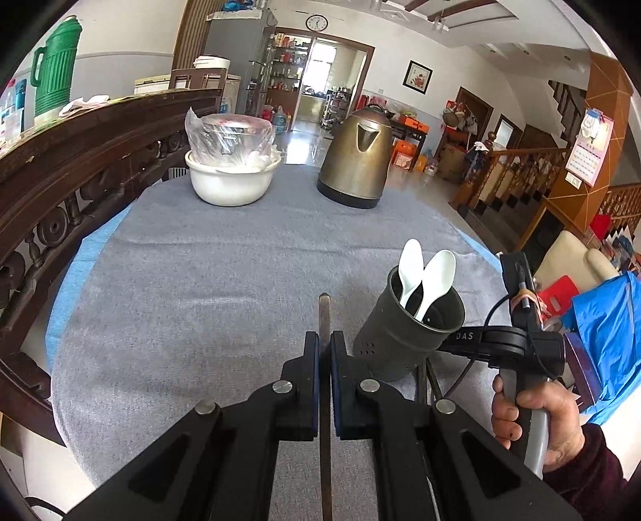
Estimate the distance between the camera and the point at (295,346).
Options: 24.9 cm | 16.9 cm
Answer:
24.9 cm
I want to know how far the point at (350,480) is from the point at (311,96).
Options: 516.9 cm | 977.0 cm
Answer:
516.9 cm
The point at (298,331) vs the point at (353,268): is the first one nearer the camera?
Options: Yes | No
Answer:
Yes
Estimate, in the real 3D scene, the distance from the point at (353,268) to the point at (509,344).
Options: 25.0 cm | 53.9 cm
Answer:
25.0 cm
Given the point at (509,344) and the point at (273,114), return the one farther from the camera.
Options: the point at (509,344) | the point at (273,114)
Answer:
the point at (273,114)
